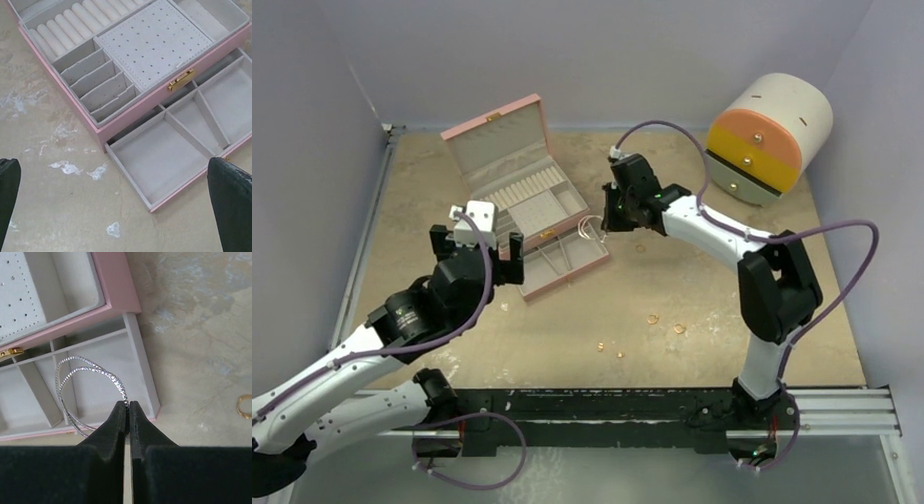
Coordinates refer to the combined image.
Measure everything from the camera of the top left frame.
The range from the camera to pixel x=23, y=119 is 0.422 meters.
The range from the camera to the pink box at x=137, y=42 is 0.372 meters.
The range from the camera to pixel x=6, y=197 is 0.133 meters.
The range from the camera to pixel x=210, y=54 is 0.362 meters.
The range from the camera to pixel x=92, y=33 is 0.383 meters.
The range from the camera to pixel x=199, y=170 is 0.378 meters.
